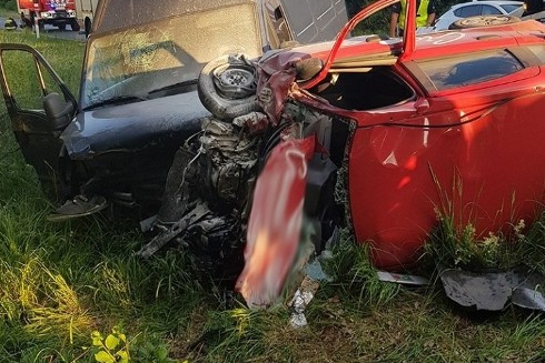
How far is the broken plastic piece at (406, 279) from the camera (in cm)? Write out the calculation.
Edges: (376, 275), (429, 283)
Physical span ~ 27.4 cm
Apparent span = sqrt((429 - 376)**2 + (283 - 275)**2) = 54 px
Focal length ~ 630 px
Depth = focal length * physical span / apparent span = 630 * 27.4 / 54 = 319.7 cm
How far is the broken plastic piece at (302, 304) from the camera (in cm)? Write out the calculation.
Edges: (309, 277), (294, 328)
Physical span ~ 27.4 cm
Apparent span = sqrt((309 - 294)**2 + (328 - 277)**2) = 53 px
Depth = focal length * physical span / apparent span = 630 * 27.4 / 53 = 325.7 cm
